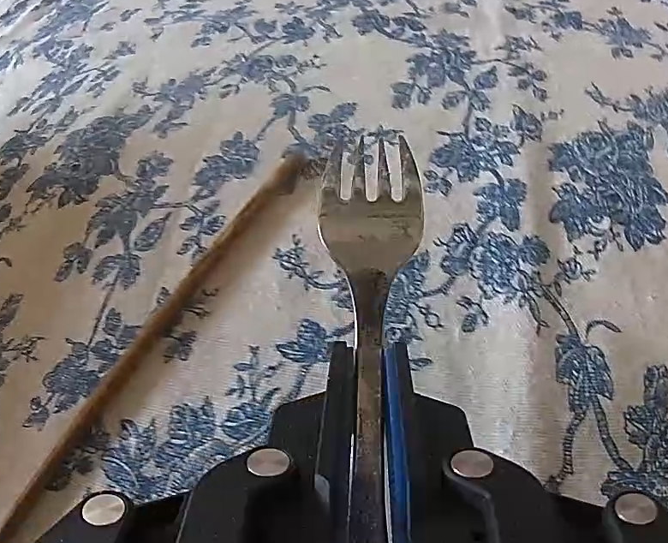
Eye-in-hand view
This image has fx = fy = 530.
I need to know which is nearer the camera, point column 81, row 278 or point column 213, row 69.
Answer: Point column 81, row 278.
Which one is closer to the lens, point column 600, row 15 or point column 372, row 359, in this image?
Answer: Point column 372, row 359.
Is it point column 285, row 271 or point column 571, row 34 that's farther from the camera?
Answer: Point column 571, row 34.
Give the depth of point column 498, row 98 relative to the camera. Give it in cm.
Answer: 21.3 cm.
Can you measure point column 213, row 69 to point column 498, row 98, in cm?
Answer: 14.4 cm.
